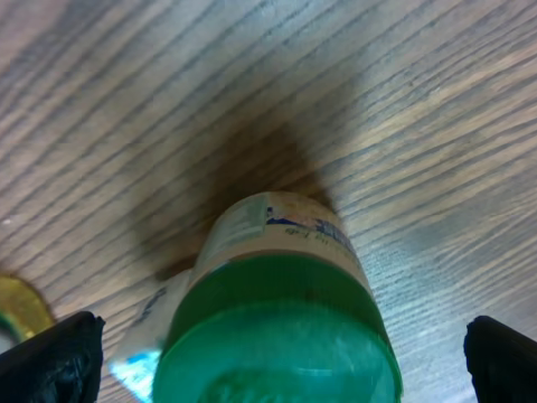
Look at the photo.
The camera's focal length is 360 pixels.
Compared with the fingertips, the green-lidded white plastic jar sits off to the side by 0.003 m to the left.
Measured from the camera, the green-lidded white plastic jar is 0.087 m away.
